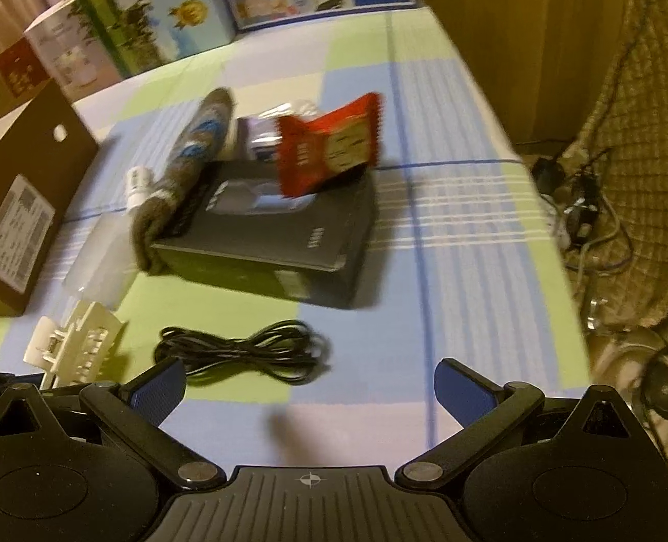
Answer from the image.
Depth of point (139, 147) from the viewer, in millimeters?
Approx. 378 millimeters
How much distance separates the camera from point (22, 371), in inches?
Approx. 9.3 inches
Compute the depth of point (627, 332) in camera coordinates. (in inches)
Approx. 12.5 inches
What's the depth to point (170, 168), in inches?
Approx. 9.0 inches
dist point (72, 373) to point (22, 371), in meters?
Approx. 0.114 meters
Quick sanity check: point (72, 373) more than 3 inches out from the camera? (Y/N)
Y
